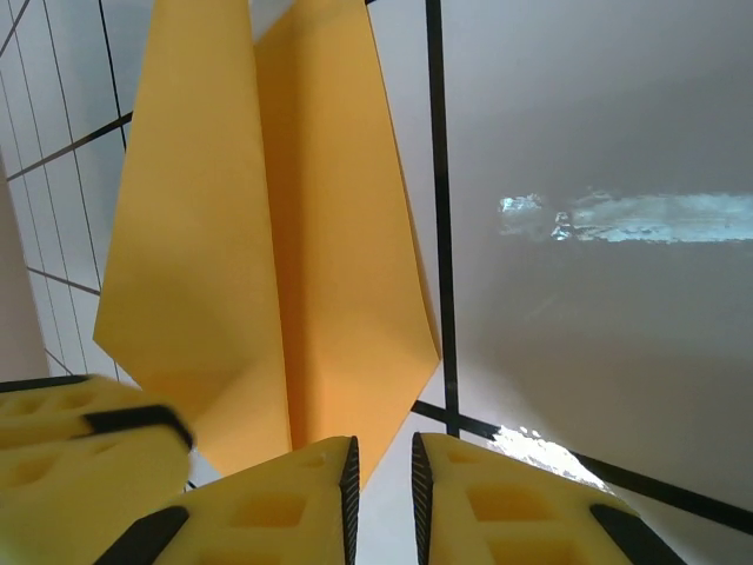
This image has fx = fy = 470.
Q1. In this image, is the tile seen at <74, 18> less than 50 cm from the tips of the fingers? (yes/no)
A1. yes

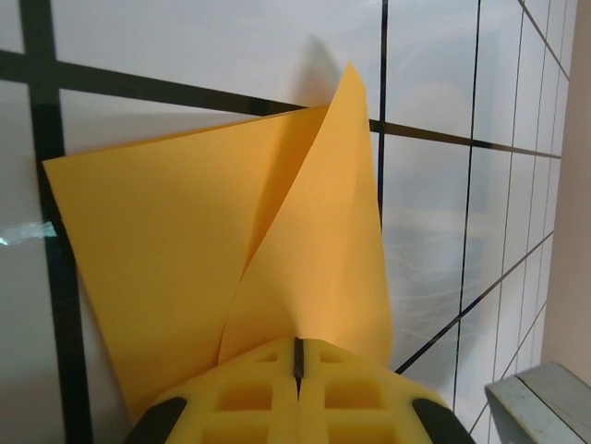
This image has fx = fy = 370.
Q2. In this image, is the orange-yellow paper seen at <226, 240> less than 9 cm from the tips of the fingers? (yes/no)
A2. yes

